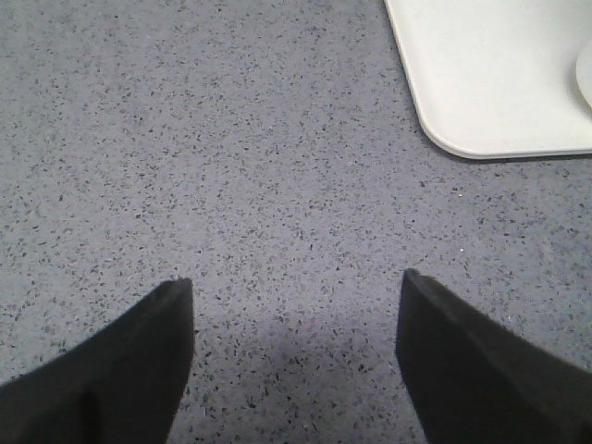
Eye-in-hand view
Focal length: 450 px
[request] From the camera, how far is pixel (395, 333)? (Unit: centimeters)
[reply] 23.5 cm
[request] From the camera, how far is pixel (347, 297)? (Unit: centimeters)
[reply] 24.4 cm
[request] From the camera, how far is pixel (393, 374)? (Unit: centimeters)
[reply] 22.5 cm
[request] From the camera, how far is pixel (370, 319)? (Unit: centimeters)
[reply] 23.9 cm
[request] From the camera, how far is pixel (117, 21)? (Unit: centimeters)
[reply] 35.0 cm
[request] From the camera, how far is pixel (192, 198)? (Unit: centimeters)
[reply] 27.2 cm
